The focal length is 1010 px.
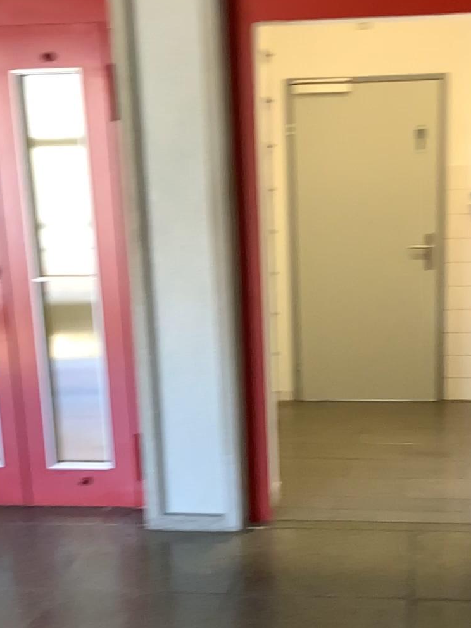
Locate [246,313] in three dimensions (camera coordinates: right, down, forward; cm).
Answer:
(5, 0, 424)

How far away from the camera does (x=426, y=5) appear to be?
155 inches

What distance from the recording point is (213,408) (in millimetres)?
4260

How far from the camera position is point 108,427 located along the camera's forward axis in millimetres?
4602

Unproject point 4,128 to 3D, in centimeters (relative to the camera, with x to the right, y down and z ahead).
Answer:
(-99, -79, 451)

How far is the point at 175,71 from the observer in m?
4.06

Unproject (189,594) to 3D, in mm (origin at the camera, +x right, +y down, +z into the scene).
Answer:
(-174, 1037, 3687)

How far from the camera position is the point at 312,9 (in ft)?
13.2

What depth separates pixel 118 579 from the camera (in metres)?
3.84

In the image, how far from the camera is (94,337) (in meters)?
4.60

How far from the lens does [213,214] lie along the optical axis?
4.13 metres

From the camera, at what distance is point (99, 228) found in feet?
14.6
